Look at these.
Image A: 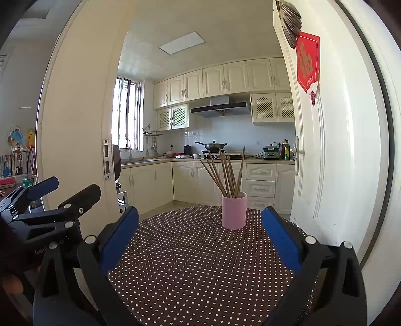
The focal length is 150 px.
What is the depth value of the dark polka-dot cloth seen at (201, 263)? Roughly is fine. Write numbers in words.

thirty centimetres

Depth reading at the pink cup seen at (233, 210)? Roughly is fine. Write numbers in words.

forty-four centimetres

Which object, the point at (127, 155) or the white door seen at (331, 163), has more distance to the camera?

the point at (127, 155)

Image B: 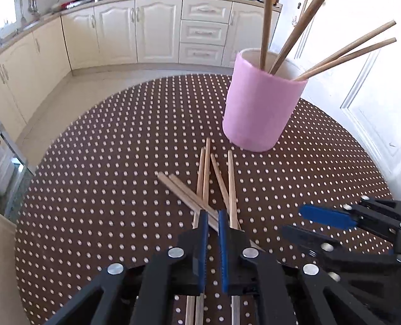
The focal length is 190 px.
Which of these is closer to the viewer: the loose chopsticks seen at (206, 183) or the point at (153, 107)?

the loose chopsticks seen at (206, 183)

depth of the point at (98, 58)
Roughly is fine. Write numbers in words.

one hundred fifty-six centimetres

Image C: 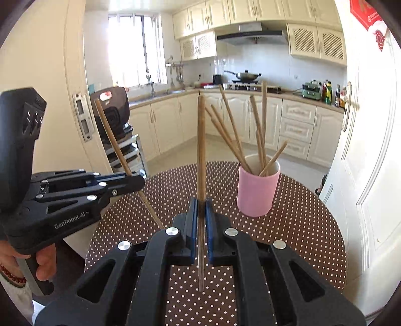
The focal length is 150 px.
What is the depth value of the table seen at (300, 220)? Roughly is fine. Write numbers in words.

twenty-six centimetres

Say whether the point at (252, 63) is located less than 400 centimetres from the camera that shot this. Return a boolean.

true

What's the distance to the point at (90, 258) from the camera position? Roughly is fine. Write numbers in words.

twenty-two centimetres

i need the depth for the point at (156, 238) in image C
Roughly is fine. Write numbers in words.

seven centimetres

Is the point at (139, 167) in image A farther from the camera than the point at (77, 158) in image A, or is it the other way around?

the point at (139, 167) in image A

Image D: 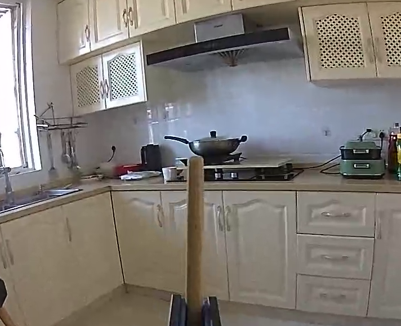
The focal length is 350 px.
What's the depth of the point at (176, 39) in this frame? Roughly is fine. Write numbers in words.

two hundred twenty-six centimetres

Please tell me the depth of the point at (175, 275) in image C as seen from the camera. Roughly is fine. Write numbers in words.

twenty-one centimetres

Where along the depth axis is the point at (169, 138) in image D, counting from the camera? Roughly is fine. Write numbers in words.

two hundred forty-one centimetres

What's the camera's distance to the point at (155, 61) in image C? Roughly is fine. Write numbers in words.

two hundred four centimetres

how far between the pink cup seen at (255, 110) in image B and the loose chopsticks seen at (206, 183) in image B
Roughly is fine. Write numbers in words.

nine centimetres

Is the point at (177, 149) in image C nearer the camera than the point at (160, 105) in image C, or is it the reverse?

the point at (160, 105) in image C

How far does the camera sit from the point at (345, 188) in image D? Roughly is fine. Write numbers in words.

one hundred fifty-four centimetres

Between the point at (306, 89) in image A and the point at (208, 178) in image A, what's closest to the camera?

the point at (306, 89) in image A

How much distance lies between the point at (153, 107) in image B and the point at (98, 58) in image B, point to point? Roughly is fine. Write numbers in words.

one hundred eighty-six centimetres

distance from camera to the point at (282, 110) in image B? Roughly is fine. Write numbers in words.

nineteen centimetres

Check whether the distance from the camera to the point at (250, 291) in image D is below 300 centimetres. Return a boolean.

true

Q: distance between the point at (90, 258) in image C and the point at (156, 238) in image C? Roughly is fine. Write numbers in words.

thirty centimetres

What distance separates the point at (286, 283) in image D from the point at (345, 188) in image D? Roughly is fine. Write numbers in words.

sixty-one centimetres

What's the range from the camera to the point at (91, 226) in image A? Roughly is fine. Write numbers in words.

thirty-nine centimetres

